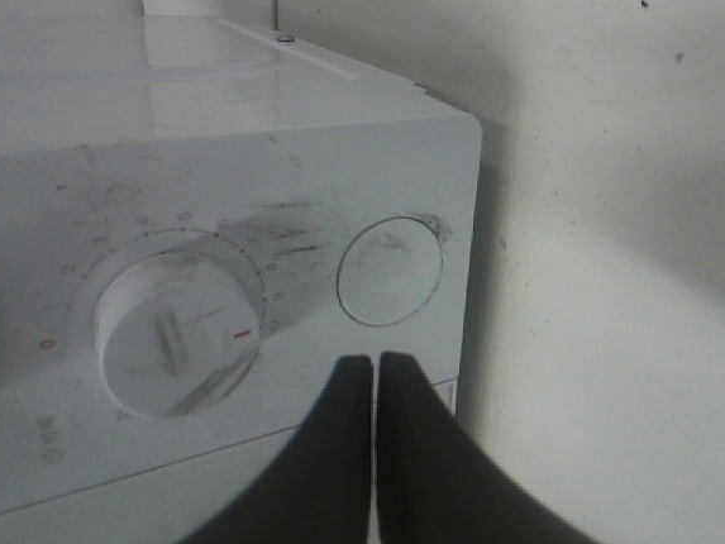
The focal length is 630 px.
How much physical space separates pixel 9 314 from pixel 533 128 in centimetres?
14.7

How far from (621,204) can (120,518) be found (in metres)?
0.160

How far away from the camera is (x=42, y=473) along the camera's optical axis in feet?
0.545

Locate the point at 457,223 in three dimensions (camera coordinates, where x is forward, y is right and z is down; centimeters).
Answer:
(19.0, 2.9, -1.5)

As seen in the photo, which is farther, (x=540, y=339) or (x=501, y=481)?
(x=540, y=339)

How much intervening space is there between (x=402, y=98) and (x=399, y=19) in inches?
2.85

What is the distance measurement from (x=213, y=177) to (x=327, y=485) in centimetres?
9.6

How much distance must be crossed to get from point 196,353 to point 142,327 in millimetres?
15

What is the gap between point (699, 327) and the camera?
147 millimetres

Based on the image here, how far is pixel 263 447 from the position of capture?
0.193 metres

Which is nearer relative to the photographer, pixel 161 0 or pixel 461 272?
pixel 461 272

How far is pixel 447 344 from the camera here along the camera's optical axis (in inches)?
8.19

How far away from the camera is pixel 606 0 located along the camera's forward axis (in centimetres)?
15.5

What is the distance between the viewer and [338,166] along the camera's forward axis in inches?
6.52

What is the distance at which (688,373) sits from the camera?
15.2 cm

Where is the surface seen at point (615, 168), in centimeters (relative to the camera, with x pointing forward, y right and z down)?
(16.2, 6.5, -2.7)

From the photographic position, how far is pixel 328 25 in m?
0.315

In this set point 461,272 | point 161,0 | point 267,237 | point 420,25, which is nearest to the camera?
point 267,237

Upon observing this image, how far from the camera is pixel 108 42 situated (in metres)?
0.269

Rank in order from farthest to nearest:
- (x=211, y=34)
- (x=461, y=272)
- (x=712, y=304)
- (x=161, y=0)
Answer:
(x=161, y=0), (x=211, y=34), (x=461, y=272), (x=712, y=304)

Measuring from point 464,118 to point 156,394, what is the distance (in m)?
0.109

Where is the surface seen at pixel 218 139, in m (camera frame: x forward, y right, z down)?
(0.150, -0.034, -0.032)
